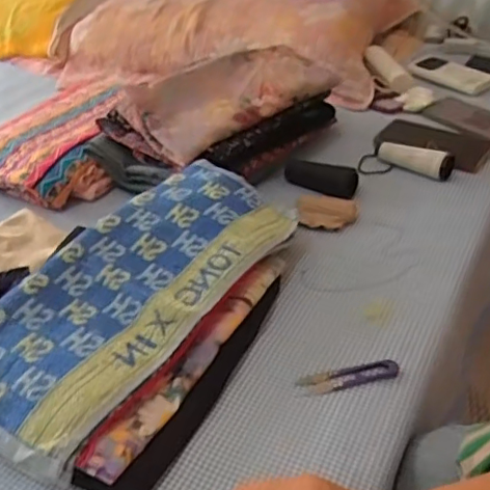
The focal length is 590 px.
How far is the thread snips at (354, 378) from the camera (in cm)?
57.6
